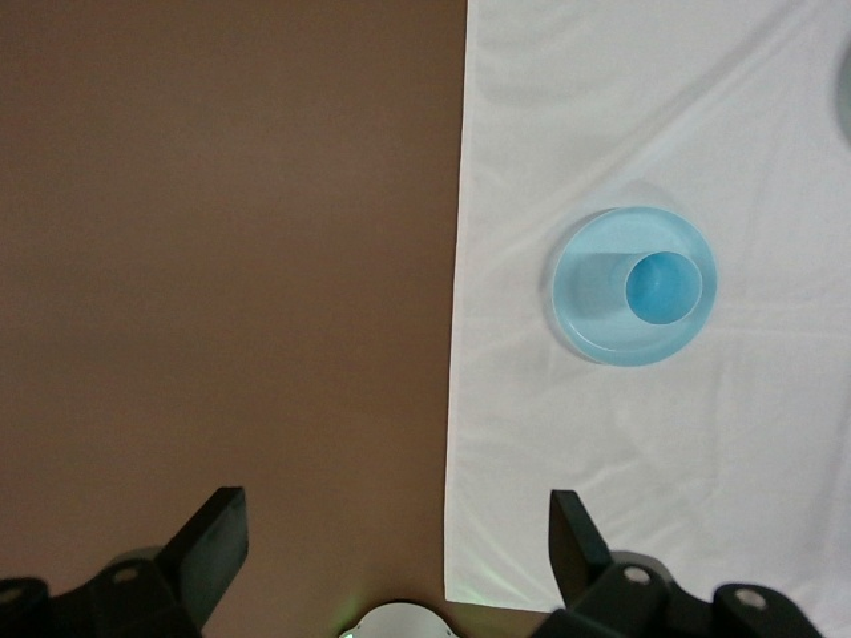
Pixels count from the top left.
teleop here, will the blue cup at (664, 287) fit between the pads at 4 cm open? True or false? false
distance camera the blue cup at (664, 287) about 57.1 cm
